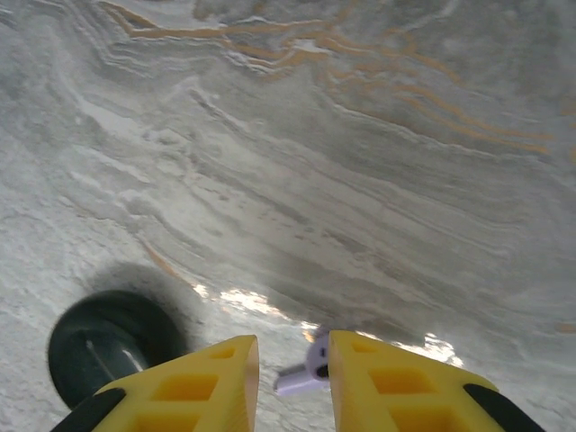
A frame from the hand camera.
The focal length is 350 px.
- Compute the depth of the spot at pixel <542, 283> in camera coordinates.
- Depth: 9.9 centimetres.
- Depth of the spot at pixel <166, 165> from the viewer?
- 11.9 centimetres from the camera.
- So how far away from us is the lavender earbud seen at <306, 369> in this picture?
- Its depth is about 12.0 centimetres.
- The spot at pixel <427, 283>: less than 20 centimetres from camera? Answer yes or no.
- yes
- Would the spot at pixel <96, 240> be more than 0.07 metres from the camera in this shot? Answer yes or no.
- yes
